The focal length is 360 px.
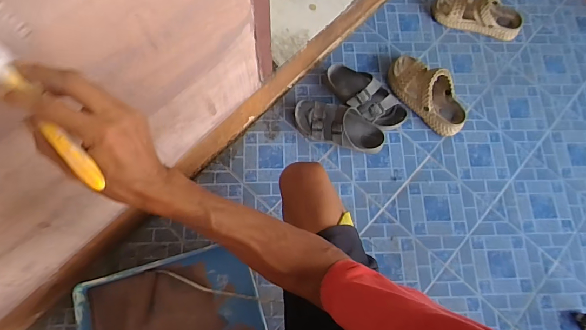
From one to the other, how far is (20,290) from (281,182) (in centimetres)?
53.3

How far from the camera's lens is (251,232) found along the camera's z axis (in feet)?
1.26

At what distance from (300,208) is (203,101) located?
285 millimetres

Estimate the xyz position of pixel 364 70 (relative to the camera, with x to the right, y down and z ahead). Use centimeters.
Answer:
(20.3, -27.1, 102.4)

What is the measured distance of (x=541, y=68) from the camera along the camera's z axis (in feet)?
3.55

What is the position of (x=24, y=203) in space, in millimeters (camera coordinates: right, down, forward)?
(-394, 56, 526)

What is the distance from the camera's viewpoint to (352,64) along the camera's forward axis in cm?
103.2

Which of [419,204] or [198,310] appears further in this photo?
[419,204]

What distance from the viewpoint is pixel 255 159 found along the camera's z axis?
3.065ft

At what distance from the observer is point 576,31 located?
1.13 metres

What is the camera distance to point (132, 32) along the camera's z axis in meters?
0.46

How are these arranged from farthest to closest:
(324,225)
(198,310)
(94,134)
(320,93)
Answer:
(320,93), (198,310), (324,225), (94,134)

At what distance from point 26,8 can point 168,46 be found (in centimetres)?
20.0

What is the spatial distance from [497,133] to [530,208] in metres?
0.22

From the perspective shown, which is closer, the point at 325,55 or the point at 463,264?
the point at 463,264

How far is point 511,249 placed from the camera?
915 mm

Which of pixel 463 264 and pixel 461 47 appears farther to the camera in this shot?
pixel 461 47

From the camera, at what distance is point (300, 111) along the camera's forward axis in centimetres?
95.0

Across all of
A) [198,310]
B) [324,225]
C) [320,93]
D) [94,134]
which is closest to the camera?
[94,134]

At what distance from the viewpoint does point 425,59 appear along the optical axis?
105.6 centimetres

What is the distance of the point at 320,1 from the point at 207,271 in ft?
2.40

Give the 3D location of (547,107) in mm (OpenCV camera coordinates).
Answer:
(748, -167, 1052)

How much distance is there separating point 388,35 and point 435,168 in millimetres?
425
